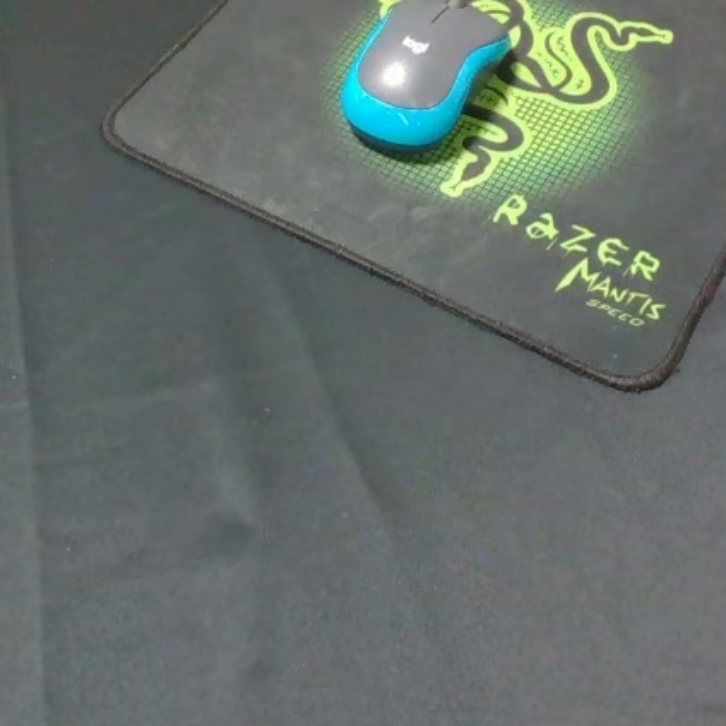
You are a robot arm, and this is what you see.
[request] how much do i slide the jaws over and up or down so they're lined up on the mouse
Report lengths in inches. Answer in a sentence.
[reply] It needs 2.3 inches to the right and 1.3 inches up.
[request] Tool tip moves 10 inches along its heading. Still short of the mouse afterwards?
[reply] Yes
